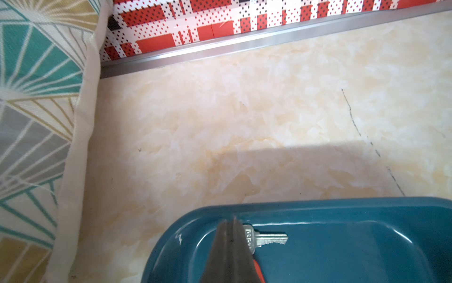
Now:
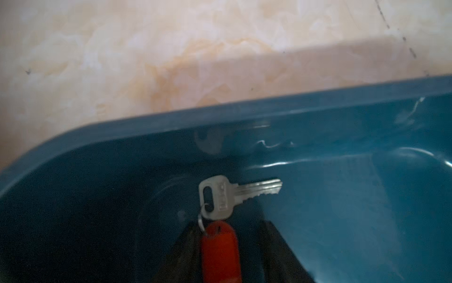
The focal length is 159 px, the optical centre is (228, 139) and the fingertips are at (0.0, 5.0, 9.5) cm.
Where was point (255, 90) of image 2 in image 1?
[271, 171]
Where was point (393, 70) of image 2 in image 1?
[364, 164]
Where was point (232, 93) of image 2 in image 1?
[257, 172]
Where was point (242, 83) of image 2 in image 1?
[263, 166]
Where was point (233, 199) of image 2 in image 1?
[255, 243]
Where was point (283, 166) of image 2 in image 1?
[289, 225]
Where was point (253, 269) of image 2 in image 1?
out of view
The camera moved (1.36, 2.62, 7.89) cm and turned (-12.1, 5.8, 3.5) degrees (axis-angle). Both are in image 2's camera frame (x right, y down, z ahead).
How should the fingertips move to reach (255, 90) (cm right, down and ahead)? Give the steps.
Match in image 1: (271, 171)
Lens distortion: small, but non-square pixels can throw off triangulation
Depth ~ 11.8 cm
Right of the camera ~ 2.0 cm
Down from the camera ~ -3.4 cm
Offset = (right, down, depth) - fingertips = (2.0, -3.4, 11.8) - (0.0, 5.0, 9.5) = (2.0, -8.4, 2.3) cm
Between the fingers? no
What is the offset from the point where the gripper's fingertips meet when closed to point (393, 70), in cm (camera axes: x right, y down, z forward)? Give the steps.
Match in image 1: (364, 164)
Lens distortion: small
Without the rotation = (364, 164) rotated by (12.1, -5.8, -3.5) degrees = (338, 122)
Disparity in x = 338 - 393 = -55 px
Pixels from centre = 338 - 228 = 110 px
Depth = (focal length * move right - pixels from centre * move ahead) / disparity = (159 * 1.36 - 110 * 7.89) / (-55) = (216.24 - 867.9) / (-55) = -651.66 / (-55) = 11.8 cm
Right of the camera ~ 12.3 cm
Down from the camera ~ -4.8 cm
Offset = (right, down, depth) - fingertips = (12.3, -4.8, 11.8) - (0.0, 5.0, 9.5) = (12.3, -9.8, 2.3) cm
Between the fingers? no
